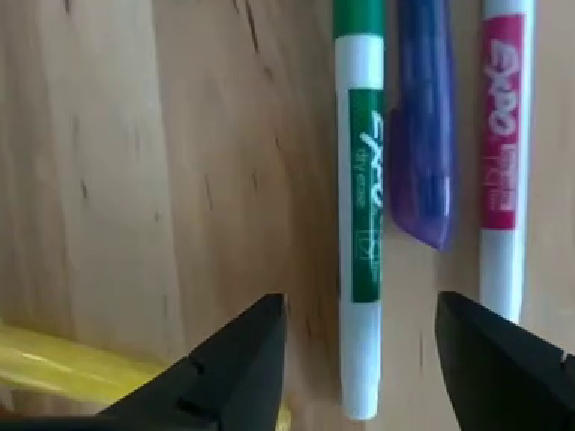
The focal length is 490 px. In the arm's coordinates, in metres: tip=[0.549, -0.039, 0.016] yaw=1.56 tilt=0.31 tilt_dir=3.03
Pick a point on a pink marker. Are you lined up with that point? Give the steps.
Pink marker: at (509, 45)
Spot straight below the gripper: (366, 309)
Error right in the picture ≈ 0.031 m
Error up in the picture ≈ 0.060 m
Picture right, in the arm's axes = (cos(yaw), sin(yaw)) = (cos(1.56), sin(1.56)) = (0.011, 1.000)
Picture up, in the arm's axes = (-sin(yaw), cos(yaw)) = (-1.000, 0.011)
Move = error right × picture right + error up × picture up = 0.031 × (0.011, 1.000) + 0.060 × (-1.000, 0.011) = (-0.060, 0.032) m
Goal = tip + move = (0.549, -0.039) + (-0.060, 0.032) = (0.489, -0.007) m
Length of the move = √((-0.060)² + 0.032²) = 0.068 m
Lined up (within 0.02 m)? 0.068 ≥ 0.02, so no
